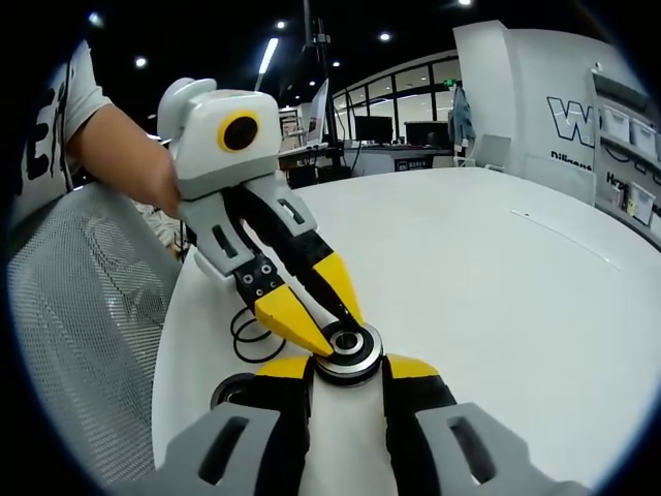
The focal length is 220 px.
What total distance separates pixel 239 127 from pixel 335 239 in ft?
0.70

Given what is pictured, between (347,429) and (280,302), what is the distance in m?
0.08

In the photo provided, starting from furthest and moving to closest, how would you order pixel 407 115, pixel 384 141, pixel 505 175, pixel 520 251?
1. pixel 407 115
2. pixel 384 141
3. pixel 505 175
4. pixel 520 251

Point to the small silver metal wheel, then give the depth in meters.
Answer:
[348, 352], 0.116 meters

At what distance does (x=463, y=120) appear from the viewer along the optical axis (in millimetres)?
1661

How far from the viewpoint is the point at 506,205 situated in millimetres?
379

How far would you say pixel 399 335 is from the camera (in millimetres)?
145

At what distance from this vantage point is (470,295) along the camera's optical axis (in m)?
0.17

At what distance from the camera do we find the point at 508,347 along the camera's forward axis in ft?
0.37

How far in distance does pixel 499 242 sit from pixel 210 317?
0.35 metres

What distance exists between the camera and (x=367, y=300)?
18.2 centimetres

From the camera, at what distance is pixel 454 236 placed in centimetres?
26.9

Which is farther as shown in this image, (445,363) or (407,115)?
(407,115)

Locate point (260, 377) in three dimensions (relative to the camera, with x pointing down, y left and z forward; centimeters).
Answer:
(5.3, 3.4, 7.7)

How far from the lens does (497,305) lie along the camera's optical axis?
15.1cm

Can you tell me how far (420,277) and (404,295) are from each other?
32 mm

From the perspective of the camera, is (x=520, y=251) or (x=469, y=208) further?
(x=469, y=208)

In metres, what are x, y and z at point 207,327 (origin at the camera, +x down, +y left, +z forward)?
(0.066, 0.122, 0.163)
